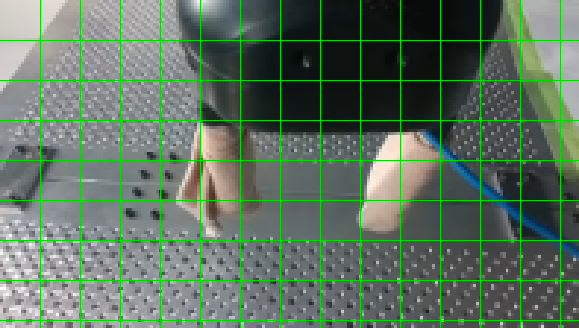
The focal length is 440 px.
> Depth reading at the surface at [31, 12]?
171.0 cm
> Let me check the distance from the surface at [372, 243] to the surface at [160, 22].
54.4 cm
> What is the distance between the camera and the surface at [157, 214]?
52.2 cm
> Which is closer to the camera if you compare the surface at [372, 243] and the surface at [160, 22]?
the surface at [372, 243]
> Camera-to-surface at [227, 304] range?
45.2 cm
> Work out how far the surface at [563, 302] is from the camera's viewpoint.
45.6 cm
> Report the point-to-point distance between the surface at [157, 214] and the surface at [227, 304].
14.4 cm
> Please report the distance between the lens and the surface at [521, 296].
46.0 cm
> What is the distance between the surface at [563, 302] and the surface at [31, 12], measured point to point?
193.2 cm
